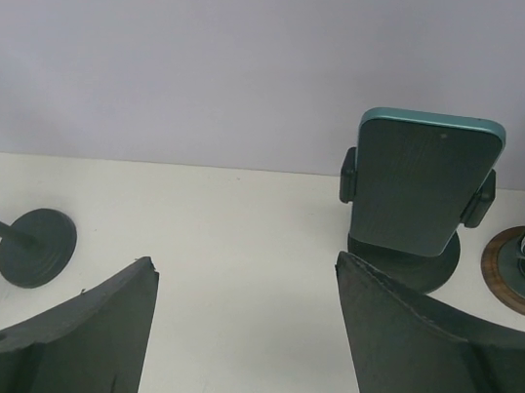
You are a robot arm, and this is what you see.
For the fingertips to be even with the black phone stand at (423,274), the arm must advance 11.6 cm.
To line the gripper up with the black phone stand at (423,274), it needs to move 17.4 cm right.
